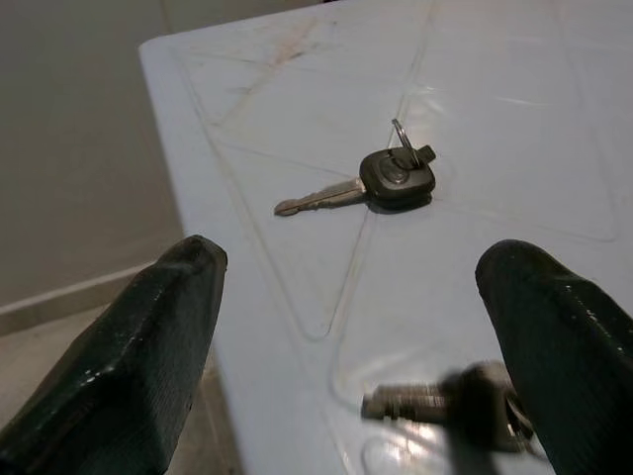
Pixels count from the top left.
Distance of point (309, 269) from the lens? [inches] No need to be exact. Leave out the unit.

7

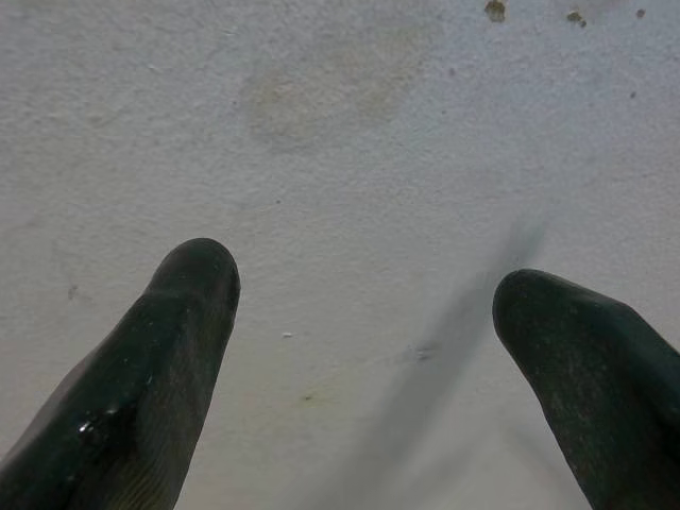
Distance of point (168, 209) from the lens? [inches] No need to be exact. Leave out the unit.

7

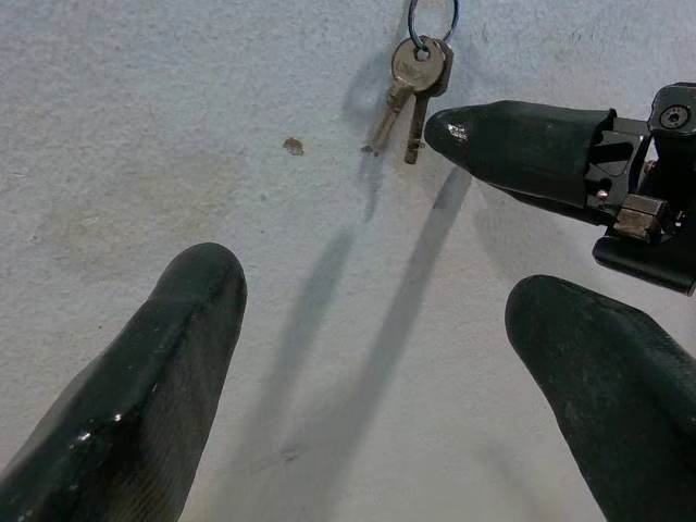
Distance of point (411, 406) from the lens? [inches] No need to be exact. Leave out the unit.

11

